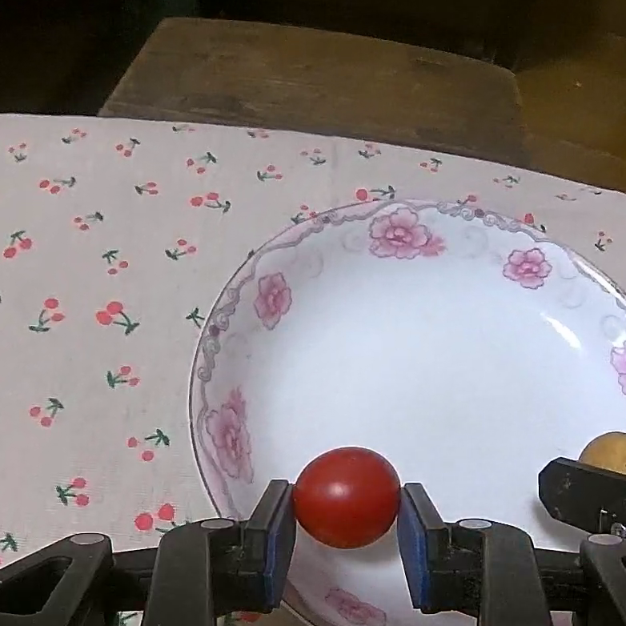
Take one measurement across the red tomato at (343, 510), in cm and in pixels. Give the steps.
Real size ≈ 2.7 cm
Edge pixels: (337, 547), (354, 445)
Size in pixels = sqrt((354 - 337)^2 + (547 - 445)^2) = 103 px
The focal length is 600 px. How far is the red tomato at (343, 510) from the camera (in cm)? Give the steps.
Depth = focal length * real size / size in pixels = 600 * 2.7 / 103 = 15.7 cm
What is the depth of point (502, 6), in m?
0.833
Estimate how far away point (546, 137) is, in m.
0.851
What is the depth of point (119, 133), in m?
0.289
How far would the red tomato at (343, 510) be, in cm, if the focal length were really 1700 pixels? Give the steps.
Depth = focal length * real size / size in pixels = 1700 * 2.7 / 103 = 44.6 cm
